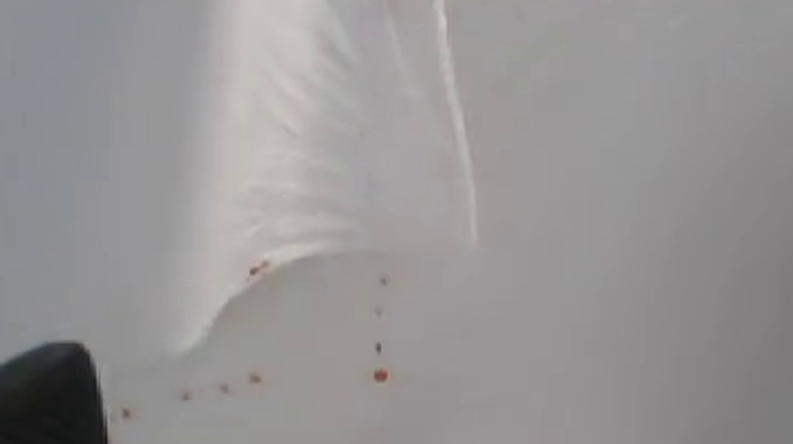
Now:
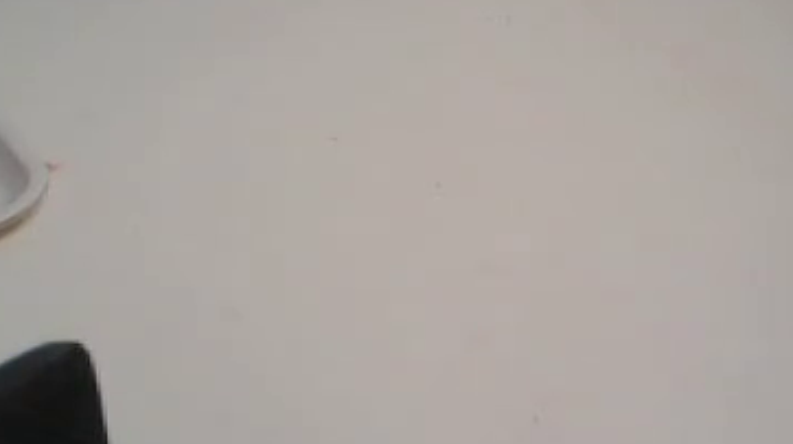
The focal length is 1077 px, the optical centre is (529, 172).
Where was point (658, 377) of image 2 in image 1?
out of view
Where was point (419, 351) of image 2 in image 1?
out of view
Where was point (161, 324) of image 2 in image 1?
out of view
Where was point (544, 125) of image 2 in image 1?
out of view
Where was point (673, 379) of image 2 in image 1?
out of view
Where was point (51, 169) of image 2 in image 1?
out of view
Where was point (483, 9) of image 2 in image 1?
out of view
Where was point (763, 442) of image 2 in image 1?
out of view
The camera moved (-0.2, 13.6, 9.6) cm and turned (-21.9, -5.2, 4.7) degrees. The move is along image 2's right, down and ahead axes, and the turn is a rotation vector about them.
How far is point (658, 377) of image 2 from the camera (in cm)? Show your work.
Same point in image 1: out of view, so can't triangulate
Depth by eye: about 37.4 cm
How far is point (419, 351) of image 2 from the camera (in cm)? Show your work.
Same point in image 1: out of view, so can't triangulate
Depth by eye: about 37.9 cm
